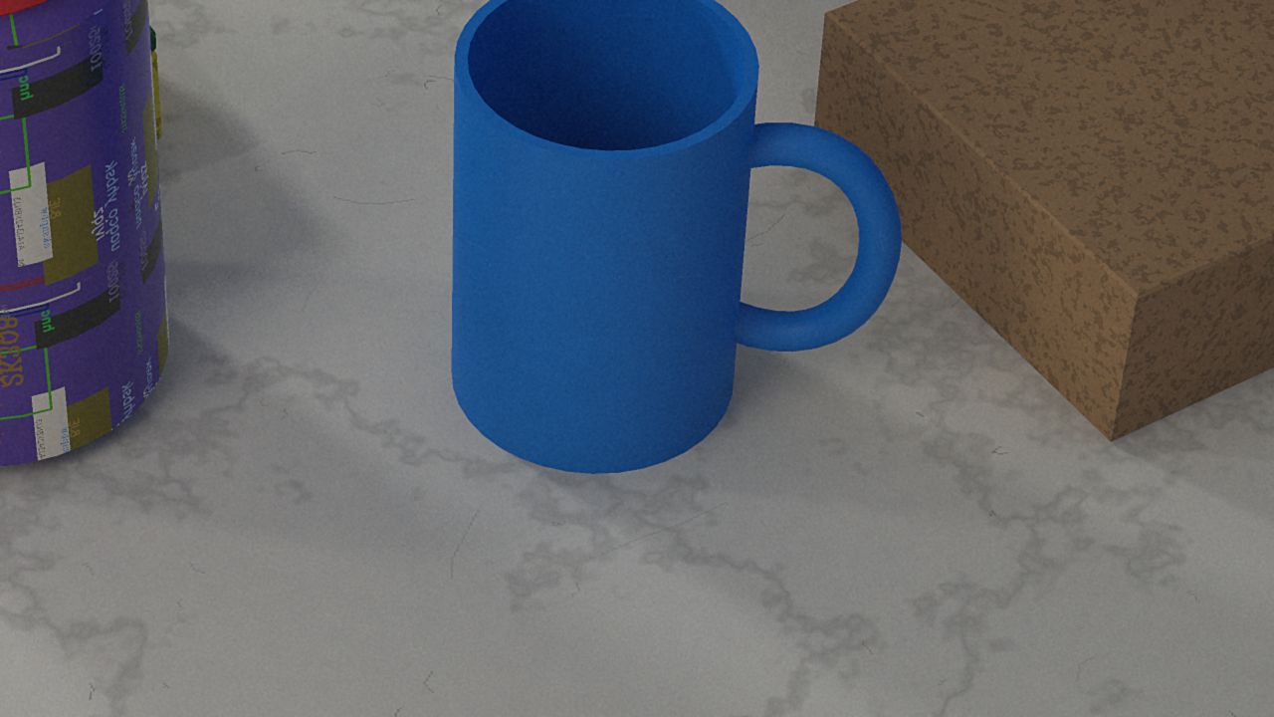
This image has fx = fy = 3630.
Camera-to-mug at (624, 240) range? Approx. 81.8 cm
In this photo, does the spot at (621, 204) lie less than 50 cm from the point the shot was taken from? No
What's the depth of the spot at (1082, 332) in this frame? Approx. 87.5 cm
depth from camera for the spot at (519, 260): Approx. 82.9 cm
